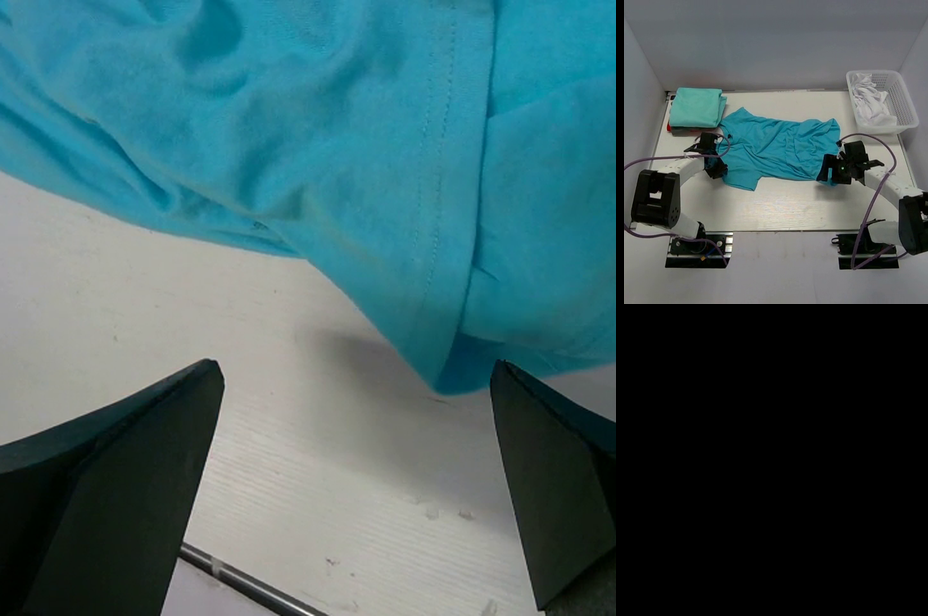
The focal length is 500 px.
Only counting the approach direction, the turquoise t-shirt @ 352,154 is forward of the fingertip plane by 5.7 cm.
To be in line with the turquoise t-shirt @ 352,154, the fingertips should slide 0.2 cm left.
